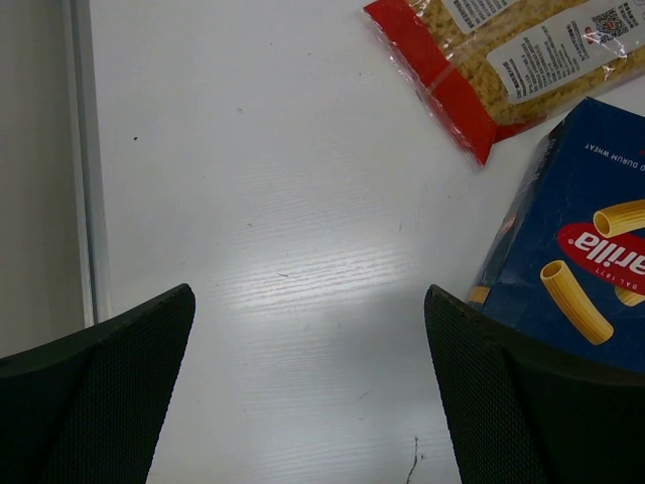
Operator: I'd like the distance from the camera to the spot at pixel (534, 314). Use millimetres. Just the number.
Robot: 266
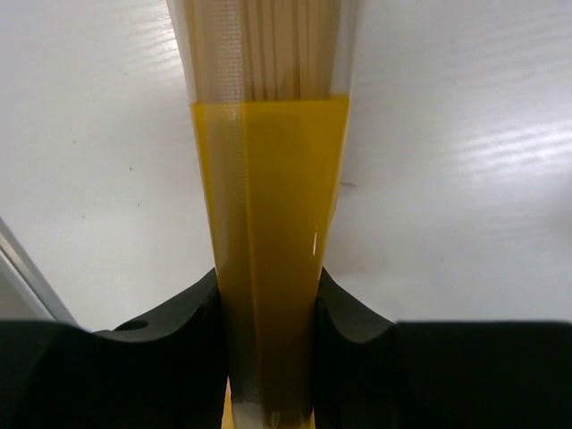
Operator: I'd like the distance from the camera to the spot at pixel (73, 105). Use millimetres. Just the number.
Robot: 147
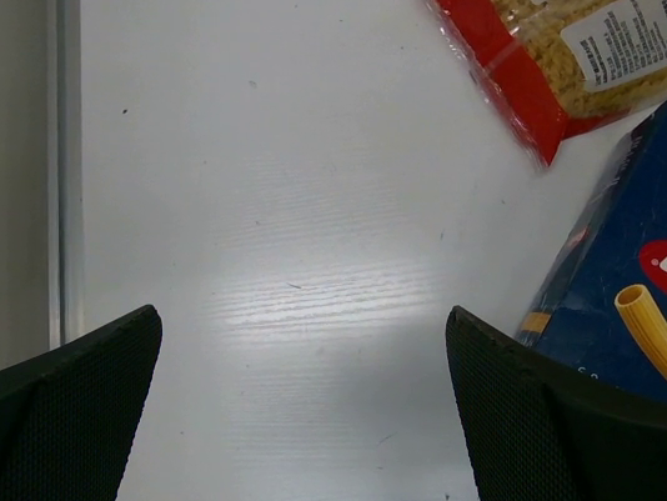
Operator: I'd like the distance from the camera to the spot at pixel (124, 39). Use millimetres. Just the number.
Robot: 421
